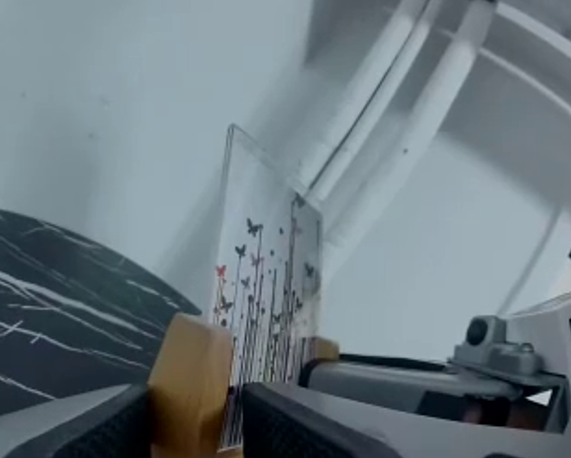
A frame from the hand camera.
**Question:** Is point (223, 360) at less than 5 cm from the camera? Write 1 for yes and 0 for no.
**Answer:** 0

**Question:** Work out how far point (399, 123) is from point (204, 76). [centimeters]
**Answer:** ~52.4 cm

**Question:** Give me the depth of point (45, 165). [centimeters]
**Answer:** ~40.2 cm

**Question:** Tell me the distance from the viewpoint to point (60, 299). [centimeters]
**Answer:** ~30.8 cm

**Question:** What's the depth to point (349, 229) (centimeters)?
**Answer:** ~73.7 cm

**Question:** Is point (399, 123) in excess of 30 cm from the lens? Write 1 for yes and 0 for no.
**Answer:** 1

